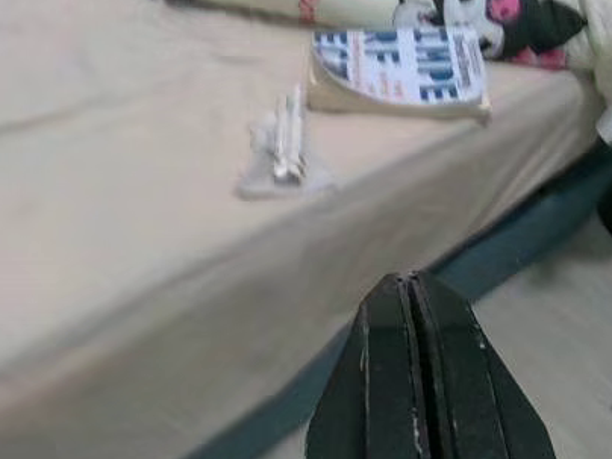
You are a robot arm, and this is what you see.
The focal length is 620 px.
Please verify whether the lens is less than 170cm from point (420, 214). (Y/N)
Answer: Y.
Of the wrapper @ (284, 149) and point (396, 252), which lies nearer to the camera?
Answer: The wrapper @ (284, 149).
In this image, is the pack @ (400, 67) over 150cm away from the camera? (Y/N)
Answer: N.
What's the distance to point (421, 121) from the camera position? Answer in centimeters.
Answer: About 66.8cm.
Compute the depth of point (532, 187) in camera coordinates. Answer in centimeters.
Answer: About 82.7cm.
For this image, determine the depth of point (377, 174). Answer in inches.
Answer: About 24.8in.
